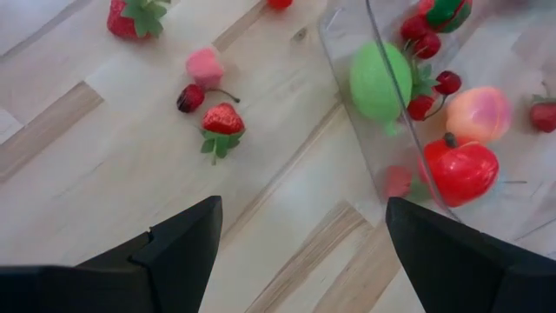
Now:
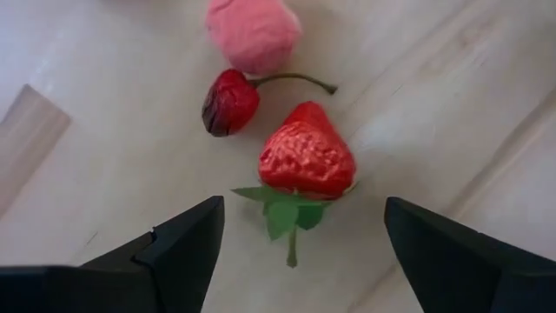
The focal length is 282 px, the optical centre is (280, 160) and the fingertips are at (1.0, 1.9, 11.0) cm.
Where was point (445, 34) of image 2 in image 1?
[285, 84]
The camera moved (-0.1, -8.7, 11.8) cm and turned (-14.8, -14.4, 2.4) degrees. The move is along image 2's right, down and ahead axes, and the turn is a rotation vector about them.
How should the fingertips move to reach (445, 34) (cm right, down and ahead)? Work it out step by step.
In image 1: (285, 84)
Lens distortion: small
Without the rotation = (285, 84) rotated by (14.8, 14.4, -2.4) degrees = (358, -9)
Parallax in x = 358 - 445 = -87 px
Pixels from centre = 358 - 280 = 78 px
Depth = (focal length * move right - pixels from centre * move ahead) / parallax = (282 * (-0.1) - 78 * 11.8) / (-87) = (-28.2 - 920.4) / (-87) = -948.6 / (-87) = 10.9 cm
Right of the camera = (x - centre x) * depth / focal length = (445 - 280) * 10.9 / 282 = 6.4 cm
Down from the camera = (y - centre y) * depth / focal length = (34 - 160) * 10.9 / 282 = -4.9 cm
Offset = (right, down, depth) - fingertips = (6.4, -4.9, 10.9) - (1.0, 1.9, 11.0) = (5.4, -6.8, -0.1) cm
Would closing now pinch that exact spot? no
